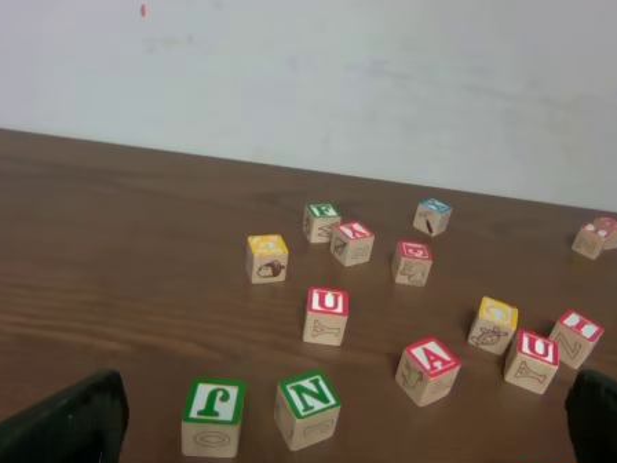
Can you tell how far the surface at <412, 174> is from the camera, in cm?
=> 62.2 centimetres
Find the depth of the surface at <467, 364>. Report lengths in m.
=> 0.337 metres
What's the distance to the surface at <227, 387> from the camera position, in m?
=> 0.258 metres
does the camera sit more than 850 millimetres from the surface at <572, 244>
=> no
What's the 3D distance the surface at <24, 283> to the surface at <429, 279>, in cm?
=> 34.3 centimetres
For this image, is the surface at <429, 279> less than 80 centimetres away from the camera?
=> yes
